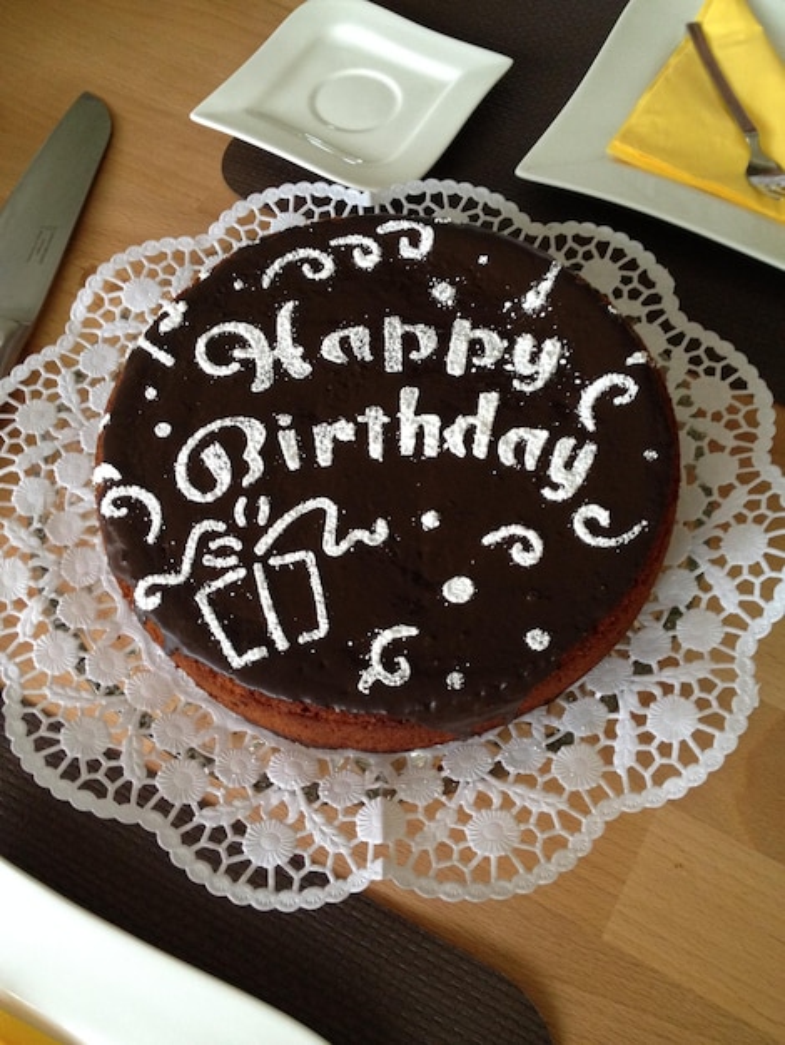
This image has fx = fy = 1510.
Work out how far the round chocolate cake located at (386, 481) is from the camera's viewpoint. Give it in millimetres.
Looking through the camera, the round chocolate cake located at (386, 481) is about 677mm away.

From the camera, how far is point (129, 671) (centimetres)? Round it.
Point (129, 671) is at a depth of 69cm.

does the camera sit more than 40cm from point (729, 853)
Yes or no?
yes

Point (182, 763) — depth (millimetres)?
Seen from the camera, point (182, 763) lies at a depth of 671mm.

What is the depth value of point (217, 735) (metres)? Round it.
The distance from the camera to point (217, 735) is 0.68m.

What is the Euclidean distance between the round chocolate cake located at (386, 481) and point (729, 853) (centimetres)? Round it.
Point (729, 853) lies at a distance from the round chocolate cake located at (386, 481) of about 22cm.

